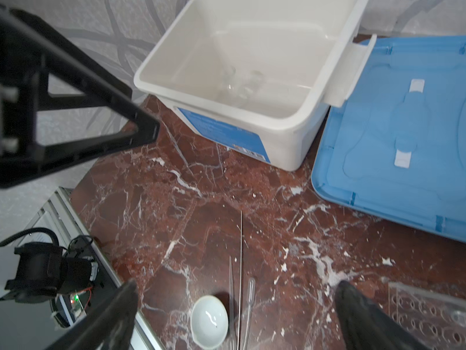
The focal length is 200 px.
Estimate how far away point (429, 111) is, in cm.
32.5
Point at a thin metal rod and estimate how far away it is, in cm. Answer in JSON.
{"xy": [241, 210], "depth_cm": 37.8}
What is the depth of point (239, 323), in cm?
31.0
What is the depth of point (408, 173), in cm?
30.3
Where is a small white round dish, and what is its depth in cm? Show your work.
Position in the image: (208, 315)
Opposite edges: (190, 322), (228, 322)
Size in the image = 228 - 190 = 38 px
Real size ~ 6.3 cm
Depth = focal length * real size / size in the image = 200 * 6.3 / 38 = 33.2 cm
